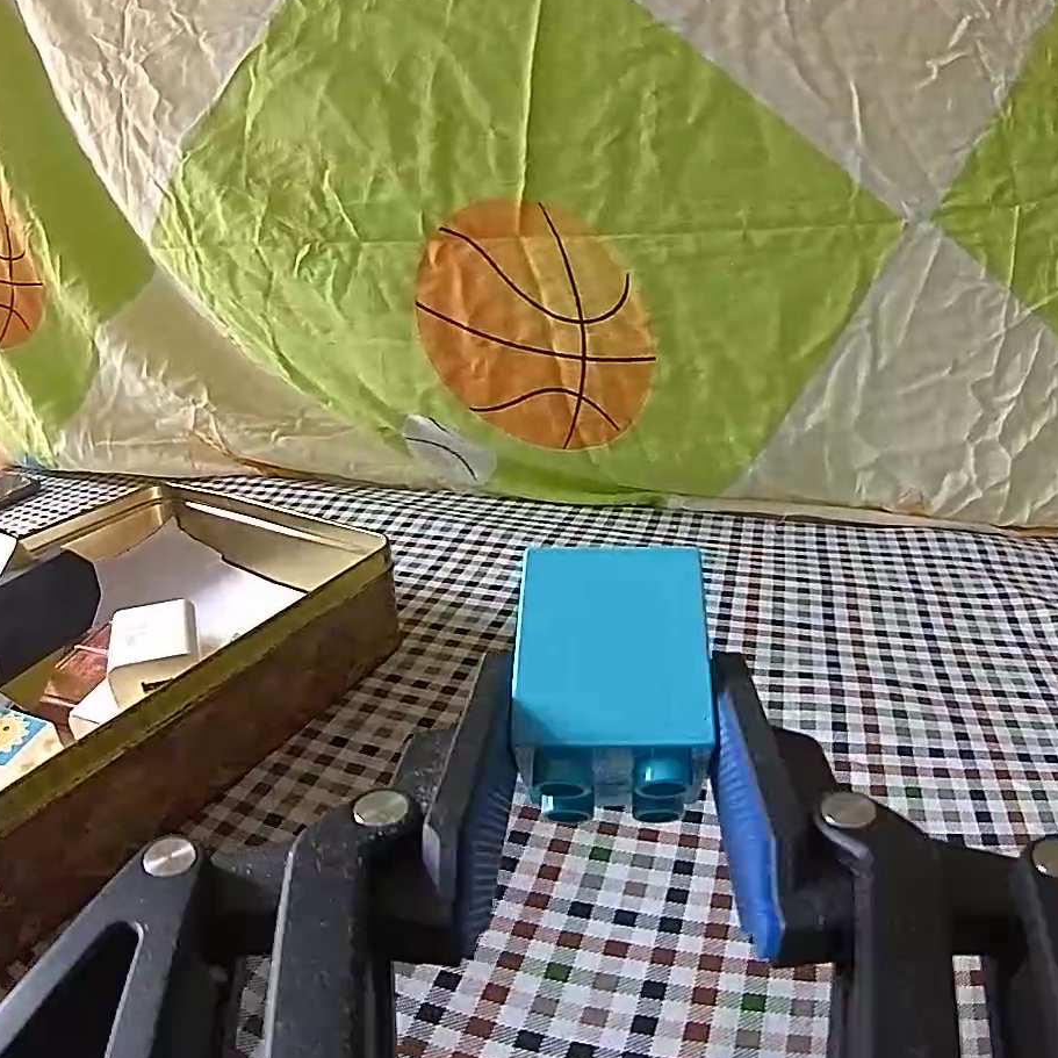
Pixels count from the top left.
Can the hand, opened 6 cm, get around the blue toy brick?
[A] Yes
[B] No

A

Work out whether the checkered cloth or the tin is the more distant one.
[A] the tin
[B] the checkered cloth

B

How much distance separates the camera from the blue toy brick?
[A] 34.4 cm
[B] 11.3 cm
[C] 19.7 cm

B

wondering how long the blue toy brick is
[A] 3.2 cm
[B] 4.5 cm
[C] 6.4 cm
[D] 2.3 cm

B

